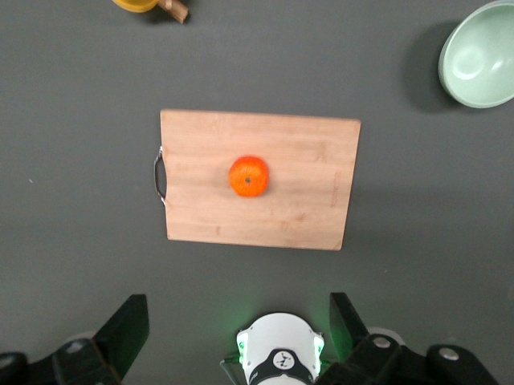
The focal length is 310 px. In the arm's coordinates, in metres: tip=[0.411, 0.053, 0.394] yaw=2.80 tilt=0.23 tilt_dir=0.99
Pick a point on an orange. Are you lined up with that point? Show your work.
Orange: pixel (249, 172)
Where the gripper would land: (264, 166)
Error right in the picture ≈ -0.024 m
Error up in the picture ≈ -0.005 m
Picture right, in the arm's axes = (cos(yaw), sin(yaw)) = (cos(2.80), sin(2.80)) = (-0.942, 0.335)
Picture up, in the arm's axes = (-sin(yaw), cos(yaw)) = (-0.335, -0.942)
Move = error right × picture right + error up × picture up = -0.024 × (-0.942, 0.335) + (-0.005) × (-0.335, -0.942) = (0.024, -0.003) m
Goal = tip + move = (0.411, 0.053) + (0.024, -0.003) = (0.435, 0.050) m
Length of the move = √(0.024² + (-0.003)²) = 0.024 m
Lined up (within 0.02 m)? 0.024 ≥ 0.02, so no
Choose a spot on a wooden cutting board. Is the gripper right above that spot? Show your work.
Wooden cutting board: pixel (307, 151)
Where the gripper would land: (264, 166)
Error right in the picture ≈ 0.071 m
Error up in the picture ≈ 0.017 m
Picture right, in the arm's axes = (cos(yaw), sin(yaw)) = (cos(2.80), sin(2.80)) = (-0.942, 0.335)
Picture up, in the arm's axes = (-sin(yaw), cos(yaw)) = (-0.335, -0.942)
Move = error right × picture right + error up × picture up = 0.071 × (-0.942, 0.335) + 0.017 × (-0.335, -0.942) = (-0.073, 0.008) m
Goal = tip + move = (0.411, 0.053) + (-0.073, 0.008) = (0.338, 0.061) m
Length of the move = √((-0.073)² + 0.008²) = 0.073 m
Lined up (within 0.02 m)? 0.073 ≥ 0.02, so no
